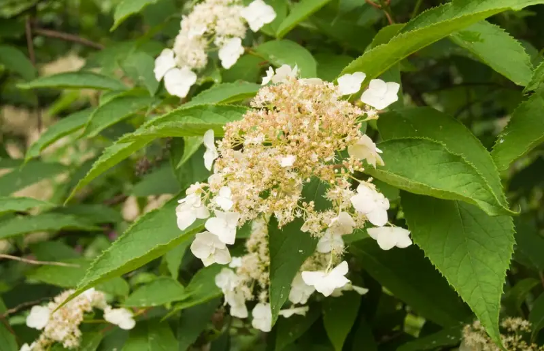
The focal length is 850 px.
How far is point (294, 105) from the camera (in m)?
0.501
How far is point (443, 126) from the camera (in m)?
0.568
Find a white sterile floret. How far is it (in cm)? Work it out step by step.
Position in the image: (327, 279)
Edges: (304, 282), (347, 273)
Size in pixels = sqrt((347 - 304)**2 + (282 - 273)**2) = 44 px
True size ~ 2.6 cm
Distance from the camera = focal length * true size / size in pixels = 850 * 2.6 / 44 = 50.2 cm
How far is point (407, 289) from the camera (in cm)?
64.9
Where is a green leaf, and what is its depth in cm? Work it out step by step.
Position in the image: (464, 249)
Edges: (407, 192), (498, 342)
Size in pixels = sqrt((498 - 407)**2 + (342 - 192)**2) = 175 px
True size ~ 10.5 cm
Distance from the camera = focal length * true size / size in pixels = 850 * 10.5 / 175 = 51.0 cm
